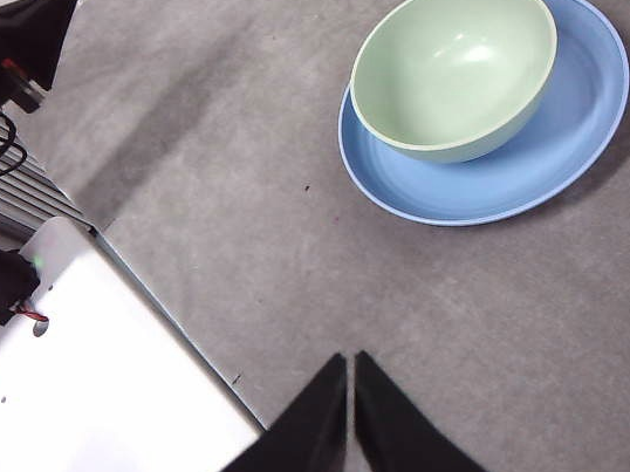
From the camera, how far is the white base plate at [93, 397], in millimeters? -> 446 mm
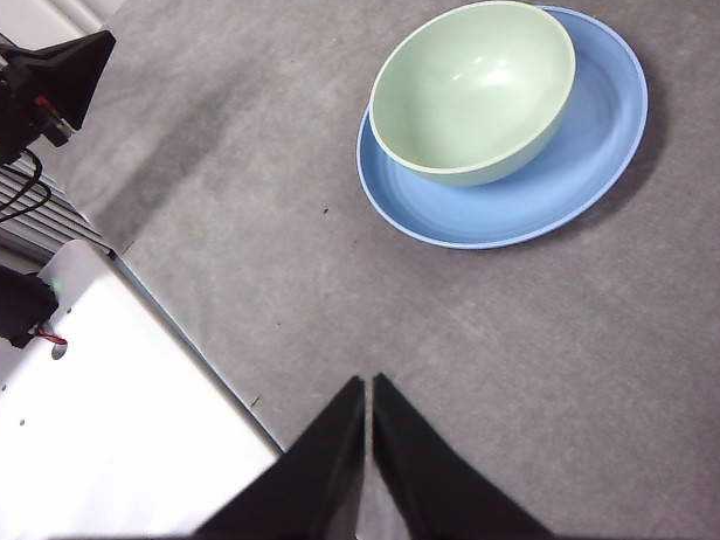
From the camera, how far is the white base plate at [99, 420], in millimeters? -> 443 mm
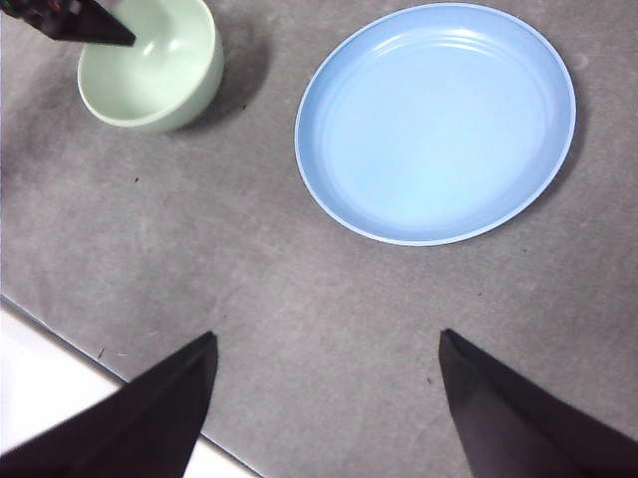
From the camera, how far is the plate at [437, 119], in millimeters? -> 356 mm
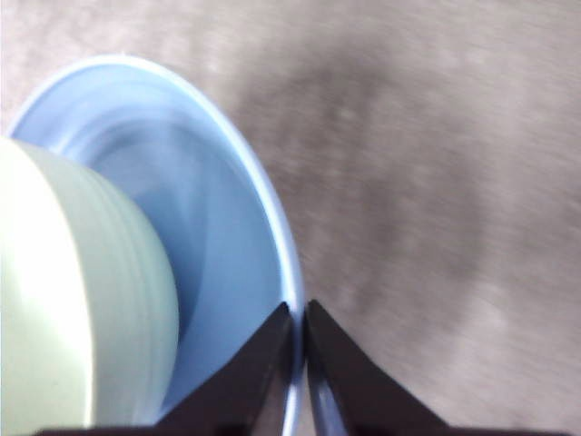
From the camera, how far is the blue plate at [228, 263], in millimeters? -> 151 mm
